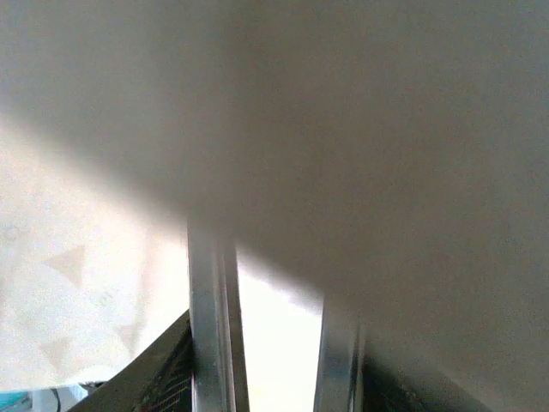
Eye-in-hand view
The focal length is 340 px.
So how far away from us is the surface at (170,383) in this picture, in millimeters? Maybe 71 mm.
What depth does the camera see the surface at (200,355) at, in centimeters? About 7.8 cm from the camera.
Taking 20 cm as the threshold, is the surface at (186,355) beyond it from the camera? No
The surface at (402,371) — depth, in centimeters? The surface at (402,371) sits about 6.6 cm away.
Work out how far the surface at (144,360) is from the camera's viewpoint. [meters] The surface at (144,360) sits about 0.066 m away.
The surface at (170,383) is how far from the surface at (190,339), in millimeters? The distance is about 11 mm.
